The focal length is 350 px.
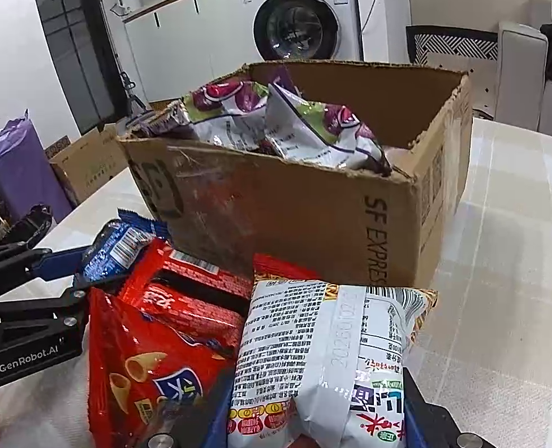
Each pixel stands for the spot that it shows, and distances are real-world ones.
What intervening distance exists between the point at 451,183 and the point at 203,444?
8.13 inches

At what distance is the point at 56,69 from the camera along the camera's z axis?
7.656 feet

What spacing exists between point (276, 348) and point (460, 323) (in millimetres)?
144

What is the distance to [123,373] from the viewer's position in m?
0.129

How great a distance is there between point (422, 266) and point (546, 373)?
0.105 m

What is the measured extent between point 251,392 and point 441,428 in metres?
0.055

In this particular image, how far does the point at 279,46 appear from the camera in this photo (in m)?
2.101

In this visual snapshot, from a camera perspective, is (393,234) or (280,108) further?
(280,108)

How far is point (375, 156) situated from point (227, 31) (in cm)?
257.9

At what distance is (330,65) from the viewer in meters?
0.294

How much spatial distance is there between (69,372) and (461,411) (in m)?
0.273

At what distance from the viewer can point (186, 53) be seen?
2.583 meters

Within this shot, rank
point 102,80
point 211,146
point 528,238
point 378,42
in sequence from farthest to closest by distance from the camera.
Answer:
point 102,80, point 378,42, point 528,238, point 211,146

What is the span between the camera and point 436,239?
191 mm

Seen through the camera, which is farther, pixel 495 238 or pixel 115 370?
pixel 495 238

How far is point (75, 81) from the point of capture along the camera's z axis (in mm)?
2536

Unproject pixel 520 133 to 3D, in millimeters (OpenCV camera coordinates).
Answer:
(334, -147, 393)

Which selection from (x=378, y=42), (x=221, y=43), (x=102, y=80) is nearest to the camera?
(x=378, y=42)

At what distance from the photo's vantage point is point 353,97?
0.988ft

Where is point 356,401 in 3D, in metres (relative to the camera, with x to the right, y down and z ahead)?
(0.021, 0.047, 0.082)

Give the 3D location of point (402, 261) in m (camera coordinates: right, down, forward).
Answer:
(0.058, 0.016, 0.152)

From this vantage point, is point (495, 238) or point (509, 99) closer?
point (495, 238)

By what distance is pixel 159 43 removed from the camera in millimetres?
2634
